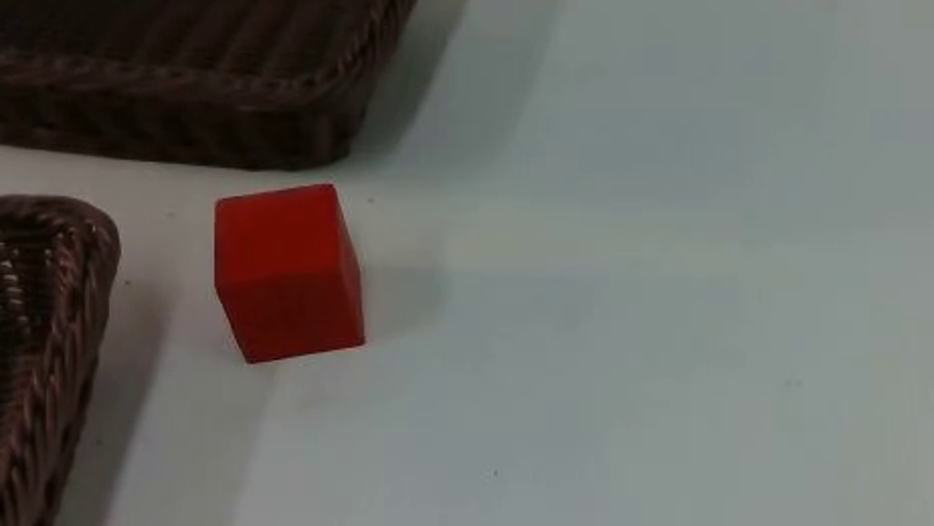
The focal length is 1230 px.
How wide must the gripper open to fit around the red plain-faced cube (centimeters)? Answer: Around 5.6 centimeters
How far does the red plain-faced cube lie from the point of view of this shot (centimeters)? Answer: Around 46.9 centimeters
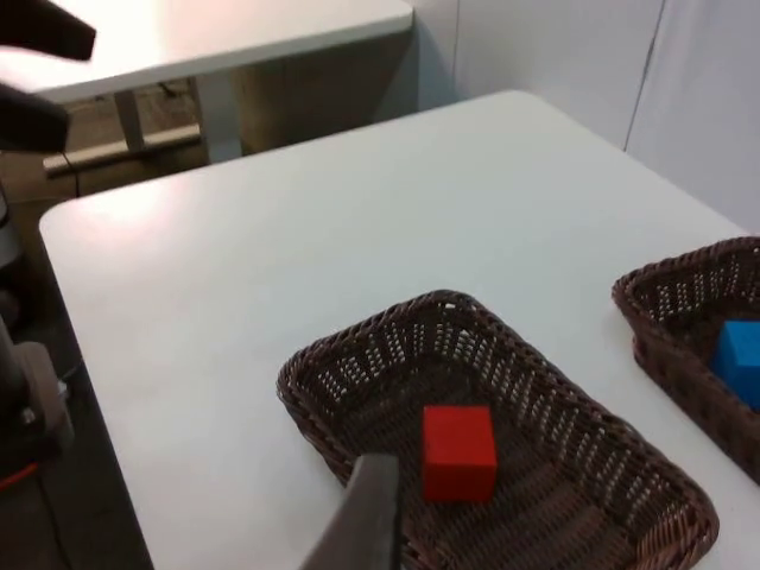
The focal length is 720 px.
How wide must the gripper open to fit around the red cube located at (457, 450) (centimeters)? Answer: Around 5.1 centimeters
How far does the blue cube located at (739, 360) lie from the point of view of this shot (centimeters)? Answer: Around 56.9 centimeters
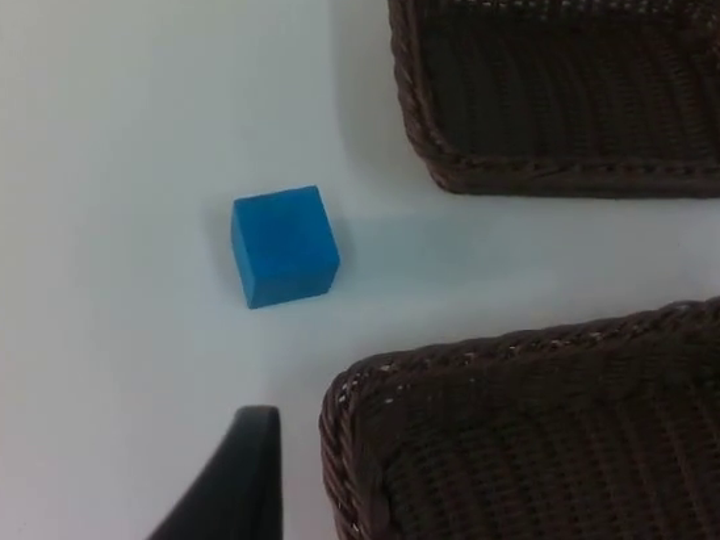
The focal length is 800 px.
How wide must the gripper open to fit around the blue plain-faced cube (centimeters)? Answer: Around 5.8 centimeters
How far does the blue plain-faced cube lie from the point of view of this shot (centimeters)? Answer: Around 43.8 centimeters
